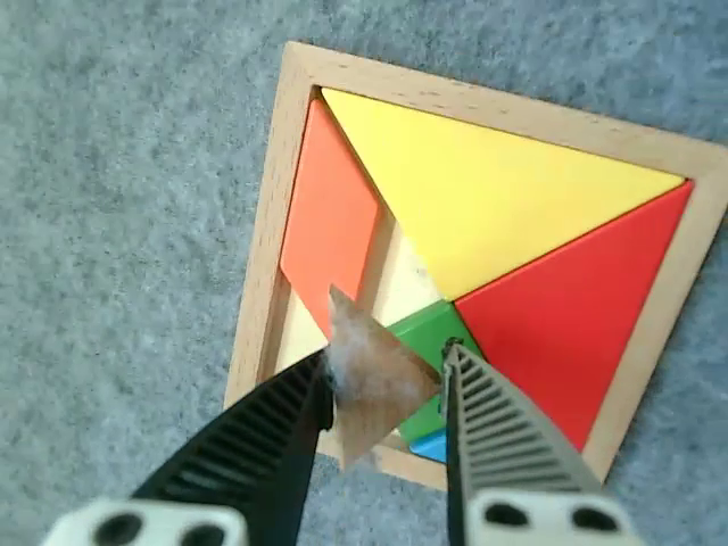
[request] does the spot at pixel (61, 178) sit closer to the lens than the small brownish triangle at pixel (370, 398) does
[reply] no
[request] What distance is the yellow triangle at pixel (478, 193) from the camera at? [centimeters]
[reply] 13.5 cm or so.
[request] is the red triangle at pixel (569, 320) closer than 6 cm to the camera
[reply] no
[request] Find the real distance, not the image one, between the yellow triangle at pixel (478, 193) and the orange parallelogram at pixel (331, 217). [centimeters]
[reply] Straight line: 4.0 cm.
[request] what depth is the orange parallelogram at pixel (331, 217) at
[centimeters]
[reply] 14.3 cm or so.
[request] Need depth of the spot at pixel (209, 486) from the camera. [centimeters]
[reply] 8.2 cm or so.
